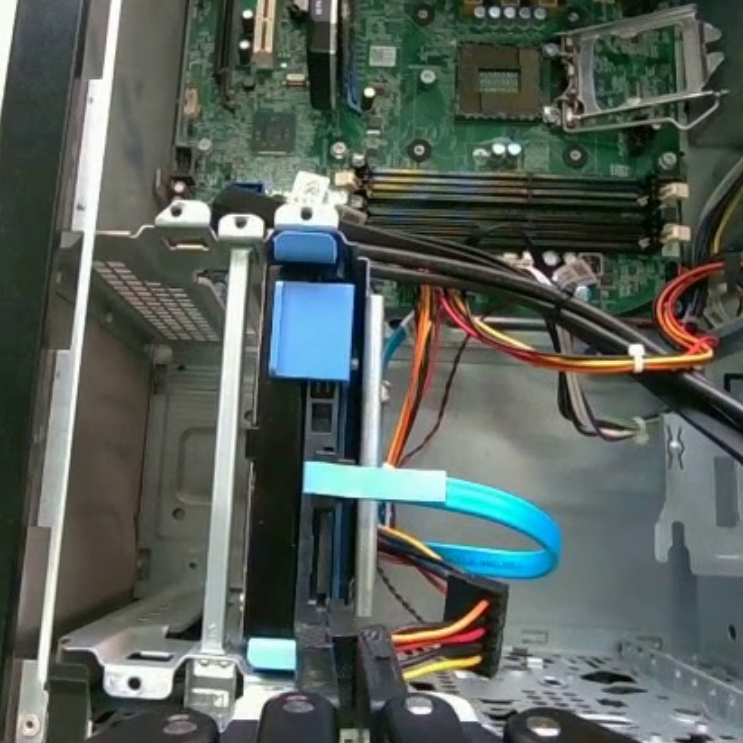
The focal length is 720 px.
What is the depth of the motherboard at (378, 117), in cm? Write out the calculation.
Physical size ≈ 23.6 cm
Opposite edges: (178, 114), (674, 123)
Apparent size = √((674 - 178)² + (123 - 114)²) = 496 px
Depth = focal length · physical size / apparent size = 720 · 23.6 / 496 = 34.3 cm
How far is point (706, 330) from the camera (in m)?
0.320
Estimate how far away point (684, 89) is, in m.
0.329
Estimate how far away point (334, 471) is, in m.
0.176
